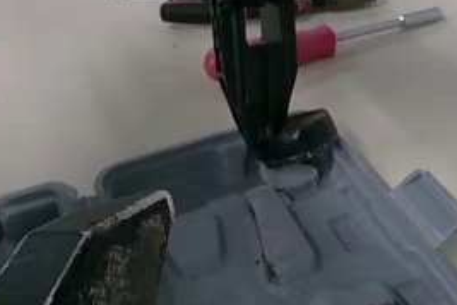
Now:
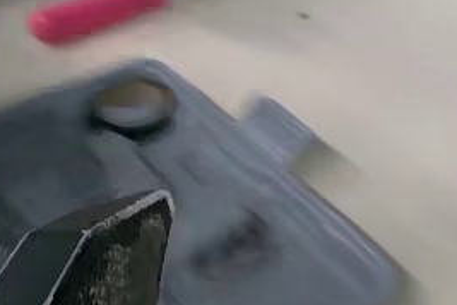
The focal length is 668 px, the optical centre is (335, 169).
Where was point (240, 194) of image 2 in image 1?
[385, 268]
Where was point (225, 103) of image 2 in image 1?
[380, 167]
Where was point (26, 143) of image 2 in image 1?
[186, 183]
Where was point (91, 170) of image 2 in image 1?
[243, 221]
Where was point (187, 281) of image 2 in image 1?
out of view
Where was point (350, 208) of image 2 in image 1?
out of view
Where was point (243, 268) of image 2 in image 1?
out of view
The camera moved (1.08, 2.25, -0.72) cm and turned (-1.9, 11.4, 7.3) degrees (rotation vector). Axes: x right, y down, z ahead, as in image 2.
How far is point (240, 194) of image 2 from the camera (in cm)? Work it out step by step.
In image 1: (385, 268)
Lens distortion: small
With the camera's turn undone = (385, 268) rotated by (1.9, -11.4, -7.3) degrees = (263, 247)
Parallax in y = 247 - 194 = 53 px
Pixels from centre = 247 - 169 = 78 px
Depth = (focal length · move down - pixels from centre · move ahead) / parallax = (668 · 2.25 - 78 · (-0.72)) / 53 = (1503 - (-56.16)) / 53 = 1559.16 / 53 = 29.4 cm
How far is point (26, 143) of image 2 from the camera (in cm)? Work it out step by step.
In image 1: (186, 183)
Lens distortion: small
With the camera's turn undone = (186, 183) rotated by (1.9, -11.4, -7.3) degrees = (40, 190)
Parallax in y = 190 - 143 = 47 px
Pixels from centre = 190 - 169 = 21 px
Depth = (focal length · move down - pixels from centre · move ahead) / parallax = (668 · 2.25 - 21 · (-0.72)) / 47 = (1503 - (-15.12)) / 47 = 1518.12 / 47 = 32.3 cm
